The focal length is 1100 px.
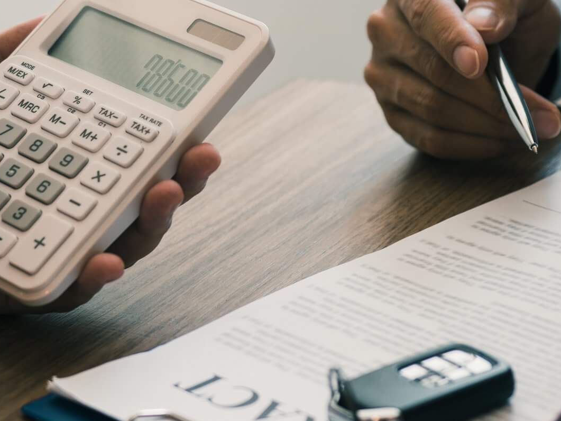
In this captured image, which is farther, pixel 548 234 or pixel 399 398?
pixel 548 234

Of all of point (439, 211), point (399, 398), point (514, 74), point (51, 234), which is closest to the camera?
point (399, 398)

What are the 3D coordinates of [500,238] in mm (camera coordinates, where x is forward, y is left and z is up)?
(643, -127, -15)

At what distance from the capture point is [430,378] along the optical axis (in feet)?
1.54

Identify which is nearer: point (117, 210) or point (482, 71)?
point (117, 210)

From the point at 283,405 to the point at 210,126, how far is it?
0.62 feet

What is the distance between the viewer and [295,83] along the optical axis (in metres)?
0.98

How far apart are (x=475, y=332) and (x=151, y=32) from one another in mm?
261

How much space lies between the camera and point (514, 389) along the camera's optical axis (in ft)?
1.58

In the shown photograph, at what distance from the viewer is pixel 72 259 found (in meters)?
0.55

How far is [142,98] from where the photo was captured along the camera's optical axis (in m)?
0.62

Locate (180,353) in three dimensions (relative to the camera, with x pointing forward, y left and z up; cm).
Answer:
(54, 5, -7)

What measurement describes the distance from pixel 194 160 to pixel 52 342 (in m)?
0.12

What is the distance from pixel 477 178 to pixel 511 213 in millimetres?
82

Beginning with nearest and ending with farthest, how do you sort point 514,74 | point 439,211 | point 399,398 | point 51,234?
1. point 399,398
2. point 51,234
3. point 439,211
4. point 514,74

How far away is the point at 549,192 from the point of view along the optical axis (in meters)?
0.71

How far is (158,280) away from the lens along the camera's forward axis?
0.64 m

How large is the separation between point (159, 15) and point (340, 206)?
18 cm

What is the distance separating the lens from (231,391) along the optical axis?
1.64ft

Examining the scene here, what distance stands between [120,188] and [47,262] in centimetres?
6

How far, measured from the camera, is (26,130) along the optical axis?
622mm

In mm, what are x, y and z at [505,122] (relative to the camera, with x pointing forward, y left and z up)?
(761, -155, 61)

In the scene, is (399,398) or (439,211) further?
(439,211)
